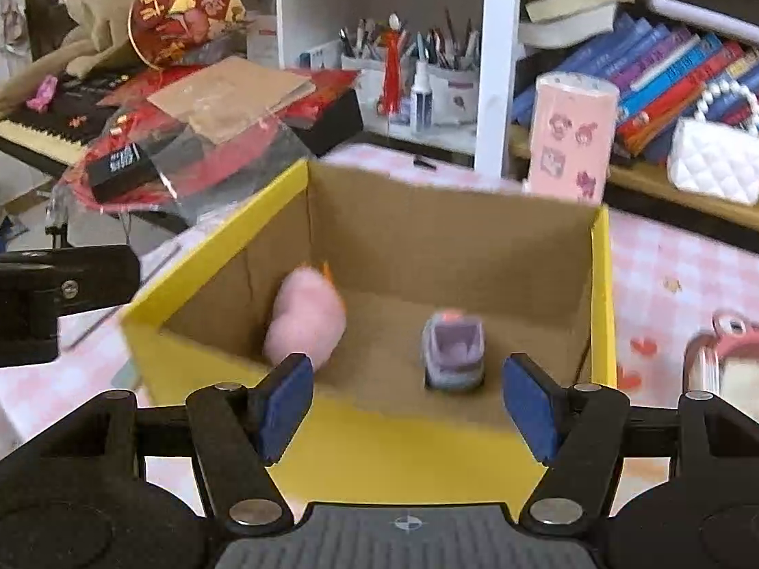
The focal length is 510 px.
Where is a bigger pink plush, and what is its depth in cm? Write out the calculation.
Pixel: (306, 316)
Opposite edges: (272, 310), (344, 329)
Size in the image = sqrt((344 - 272)**2 + (329 - 310)**2) = 74 px
Physical size ~ 5.3 cm
Depth = focal length * physical size / size in the image = 510 * 5.3 / 74 = 36.5 cm
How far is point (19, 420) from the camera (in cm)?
28.9
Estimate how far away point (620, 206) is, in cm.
64.3
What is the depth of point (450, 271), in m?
0.406
